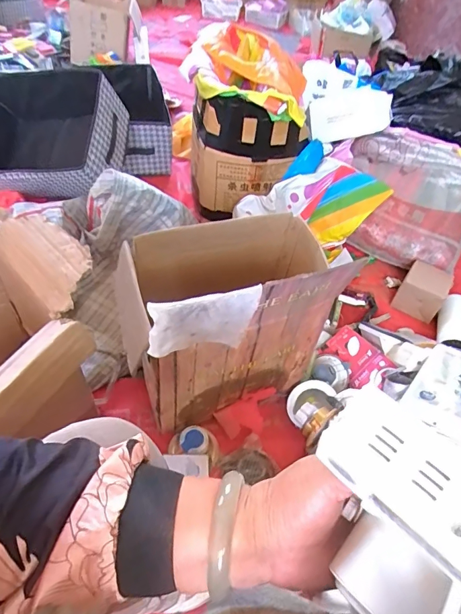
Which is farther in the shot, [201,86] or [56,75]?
[56,75]

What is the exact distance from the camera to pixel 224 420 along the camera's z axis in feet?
2.737

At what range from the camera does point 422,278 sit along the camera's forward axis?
114.6 cm

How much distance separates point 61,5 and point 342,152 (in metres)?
1.916

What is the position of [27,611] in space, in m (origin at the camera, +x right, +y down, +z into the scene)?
(-0.123, 0.185, 0.251)

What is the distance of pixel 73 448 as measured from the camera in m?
0.291

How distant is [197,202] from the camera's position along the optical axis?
1353 millimetres

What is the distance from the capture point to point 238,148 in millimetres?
1127

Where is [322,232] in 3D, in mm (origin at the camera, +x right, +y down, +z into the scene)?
(278, -226, 1250)

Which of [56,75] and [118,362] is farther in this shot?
[56,75]

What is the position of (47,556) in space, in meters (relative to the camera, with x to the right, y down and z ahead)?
(-0.106, 0.145, 0.241)

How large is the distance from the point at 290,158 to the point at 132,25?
4.219ft

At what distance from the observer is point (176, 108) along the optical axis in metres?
1.829

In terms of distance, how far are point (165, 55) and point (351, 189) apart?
1.928 meters

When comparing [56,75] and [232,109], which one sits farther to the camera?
[56,75]

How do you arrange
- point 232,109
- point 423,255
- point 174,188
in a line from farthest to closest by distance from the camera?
1. point 174,188
2. point 423,255
3. point 232,109

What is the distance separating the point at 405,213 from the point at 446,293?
0.257m

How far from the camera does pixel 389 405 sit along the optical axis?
17.6 cm

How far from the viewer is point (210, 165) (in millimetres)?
1195

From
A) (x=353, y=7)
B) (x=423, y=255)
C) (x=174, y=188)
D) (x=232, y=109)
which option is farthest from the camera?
(x=353, y=7)

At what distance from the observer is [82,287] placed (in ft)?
3.536

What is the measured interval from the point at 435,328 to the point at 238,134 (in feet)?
2.433

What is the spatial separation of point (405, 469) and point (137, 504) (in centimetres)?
16.7
